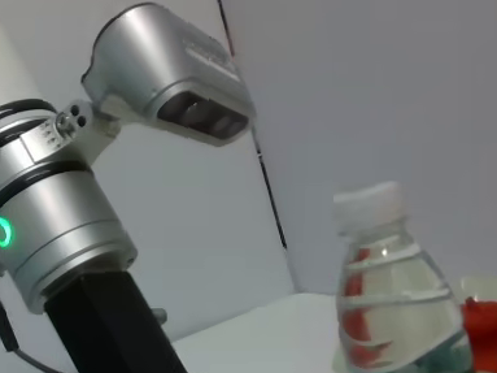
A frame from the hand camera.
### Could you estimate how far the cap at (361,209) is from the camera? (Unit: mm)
approx. 377 millimetres

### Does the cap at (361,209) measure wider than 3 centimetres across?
no

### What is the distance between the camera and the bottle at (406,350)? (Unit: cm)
approx. 37.8 centimetres

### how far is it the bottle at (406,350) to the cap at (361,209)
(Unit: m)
approx. 0.070 metres

